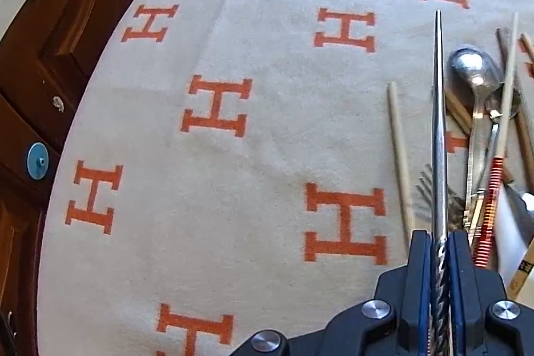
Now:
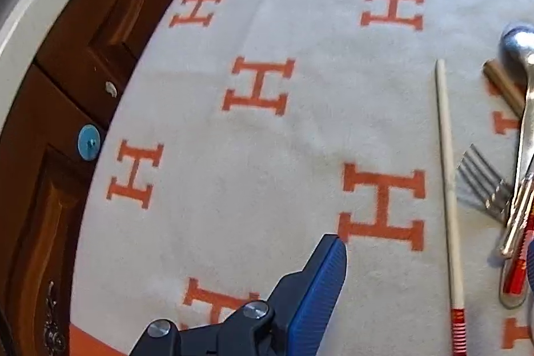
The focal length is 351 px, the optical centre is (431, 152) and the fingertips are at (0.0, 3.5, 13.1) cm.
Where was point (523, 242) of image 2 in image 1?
[477, 251]
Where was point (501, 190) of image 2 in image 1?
[453, 203]
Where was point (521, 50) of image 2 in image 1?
[468, 71]
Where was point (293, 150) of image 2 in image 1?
[255, 171]
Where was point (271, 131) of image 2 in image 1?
[232, 152]
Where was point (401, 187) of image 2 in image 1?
[361, 205]
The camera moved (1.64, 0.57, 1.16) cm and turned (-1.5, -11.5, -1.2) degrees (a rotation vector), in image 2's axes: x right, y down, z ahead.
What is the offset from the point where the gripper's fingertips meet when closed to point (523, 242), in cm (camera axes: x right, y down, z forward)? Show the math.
Match in image 1: (477, 251)
Lens distortion: small
With the camera's turn undone = (477, 251) rotated by (1.5, 11.5, 1.2) degrees = (549, 247)
Disparity in x = 549 - 523 = 26 px
Pixels from centre = 549 - 431 = 118 px
Depth = (focal length × move right - pixels from centre × move ahead) / disparity = (351 × 1.64 - 118 × 1.16) / 26 = (575.64 - 136.88) / 26 = 438.76 / 26 = 16.9 cm
Right of the camera ≈ 4.6 cm
Down from the camera ≈ 4.5 cm
From the fingertips = (right, down, depth) - fingertips = (4.6, 4.5, 16.9) - (0.0, 3.5, 13.1) = (4.6, 1.0, 3.8) cm
Between the fingers? no
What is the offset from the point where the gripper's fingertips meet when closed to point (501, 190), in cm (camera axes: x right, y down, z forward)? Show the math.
Match in image 1: (453, 203)
Lens distortion: small
With the camera's turn undone = (453, 203) rotated by (1.5, 11.5, 1.2) degrees = (524, 196)
Disparity in x = 524 - 501 = 23 px
Pixels from centre = 524 - 431 = 93 px
Depth = (focal length × move right - pixels from centre × move ahead) / disparity = (351 × 1.64 - 93 × 1.16) / 23 = (575.64 - 107.88) / 23 = 467.76 / 23 = 20.3 cm
Right of the camera = (x - centre x) × depth / focal length = (501 - 431) × 20.3 / 351 = 4.0 cm
Down from the camera = (y - centre y) × depth / focal length = (190 - 152) × 20.3 / 351 = 2.2 cm
From the fingertips = (right, down, depth) - fingertips = (4.0, 2.2, 20.3) - (0.0, 3.5, 13.1) = (4.0, -1.3, 7.2) cm
Between the fingers? no
